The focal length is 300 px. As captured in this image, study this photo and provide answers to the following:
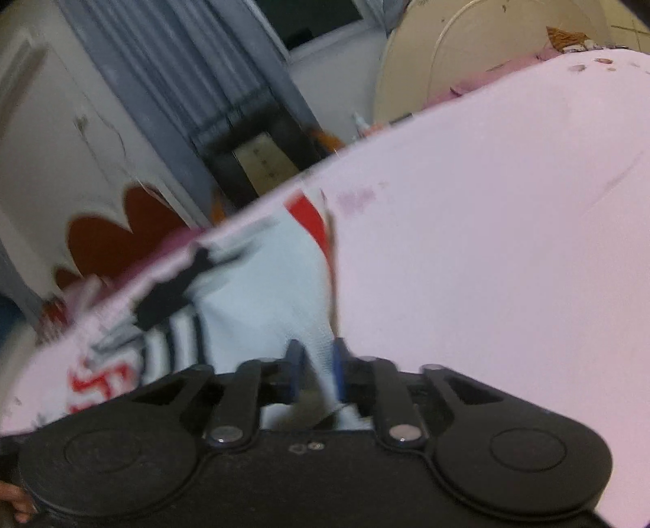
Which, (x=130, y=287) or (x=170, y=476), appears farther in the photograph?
(x=130, y=287)

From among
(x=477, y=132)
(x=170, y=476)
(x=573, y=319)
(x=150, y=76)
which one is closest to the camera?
(x=170, y=476)

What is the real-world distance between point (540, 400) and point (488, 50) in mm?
1786

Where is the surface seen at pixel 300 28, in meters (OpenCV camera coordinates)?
(-0.096, -1.247, 1.136)

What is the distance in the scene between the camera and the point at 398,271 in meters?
0.180

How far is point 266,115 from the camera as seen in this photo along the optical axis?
1.161 metres

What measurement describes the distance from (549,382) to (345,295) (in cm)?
12.7

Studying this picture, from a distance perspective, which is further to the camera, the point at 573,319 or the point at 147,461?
the point at 573,319

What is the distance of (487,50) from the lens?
1079mm

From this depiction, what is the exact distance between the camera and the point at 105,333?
14.91 inches

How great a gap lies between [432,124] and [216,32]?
1.301 m

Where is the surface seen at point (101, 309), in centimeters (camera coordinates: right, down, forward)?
(-42.0, 6.2, 47.4)

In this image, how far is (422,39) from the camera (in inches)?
42.58

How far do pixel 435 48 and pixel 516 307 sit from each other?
1.593 meters

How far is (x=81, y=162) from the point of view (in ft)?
4.343

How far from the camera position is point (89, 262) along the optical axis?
5.465 feet

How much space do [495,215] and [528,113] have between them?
17.7 centimetres

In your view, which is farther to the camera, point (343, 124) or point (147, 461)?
point (343, 124)

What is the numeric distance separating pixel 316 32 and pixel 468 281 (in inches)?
62.85

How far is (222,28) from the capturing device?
0.984m

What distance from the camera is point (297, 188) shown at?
14.14 inches

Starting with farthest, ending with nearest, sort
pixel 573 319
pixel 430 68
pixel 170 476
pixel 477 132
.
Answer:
pixel 430 68
pixel 477 132
pixel 573 319
pixel 170 476

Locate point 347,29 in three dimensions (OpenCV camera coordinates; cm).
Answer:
(14.3, -124.8, 114.7)
